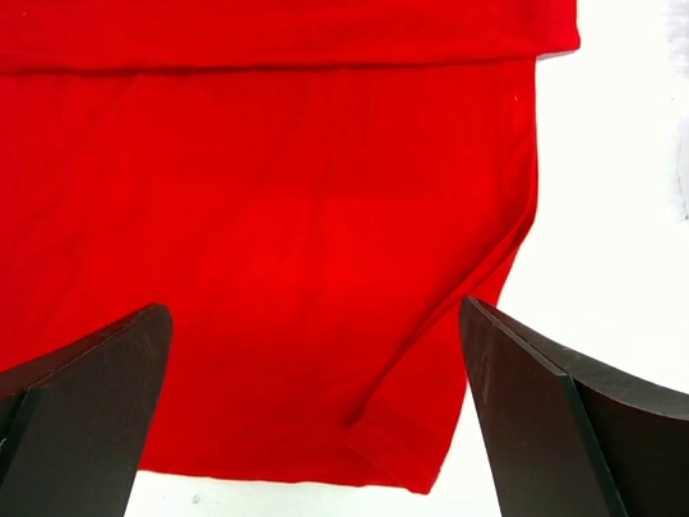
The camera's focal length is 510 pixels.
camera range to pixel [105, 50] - 28.8 cm
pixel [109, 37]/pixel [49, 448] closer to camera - pixel [49, 448]
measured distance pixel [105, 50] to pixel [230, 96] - 8.0 cm
